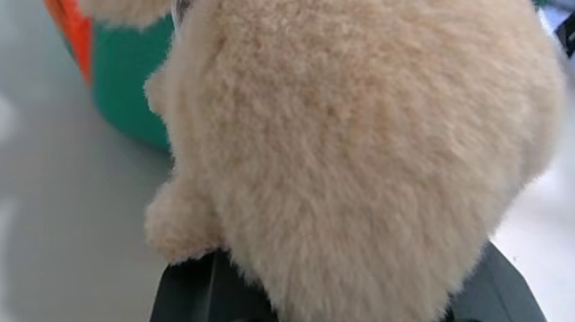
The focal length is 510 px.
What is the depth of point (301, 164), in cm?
6.0
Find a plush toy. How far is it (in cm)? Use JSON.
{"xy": [356, 89], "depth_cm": 5.9}
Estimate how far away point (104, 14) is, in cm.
7.2
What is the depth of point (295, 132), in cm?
6.0
